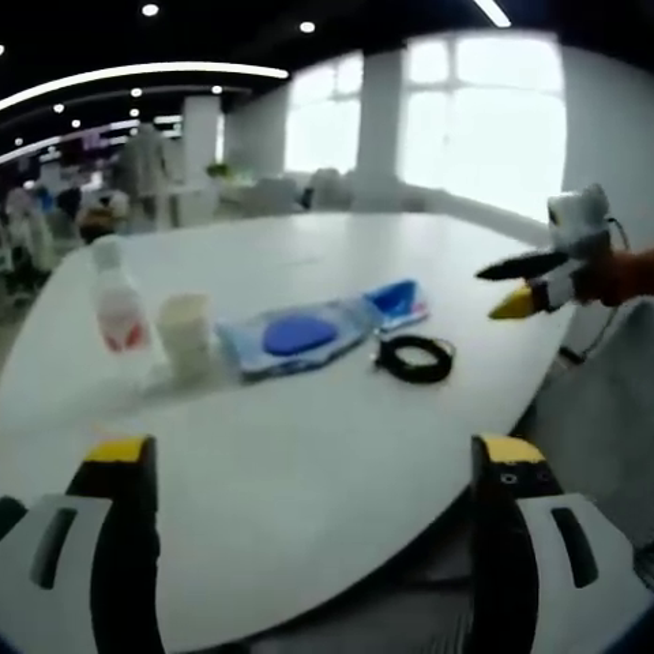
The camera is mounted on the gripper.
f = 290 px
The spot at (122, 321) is 93 mm above the table.
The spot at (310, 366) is 0 mm above the table.
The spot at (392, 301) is 22 mm above the table.
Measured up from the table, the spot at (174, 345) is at 50 mm.
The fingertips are 124 mm off the table.
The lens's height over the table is 231 mm.
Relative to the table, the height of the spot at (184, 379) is 0 mm.
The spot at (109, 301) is 116 mm above the table.
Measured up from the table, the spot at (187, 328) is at 70 mm.
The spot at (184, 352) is 40 mm above the table.
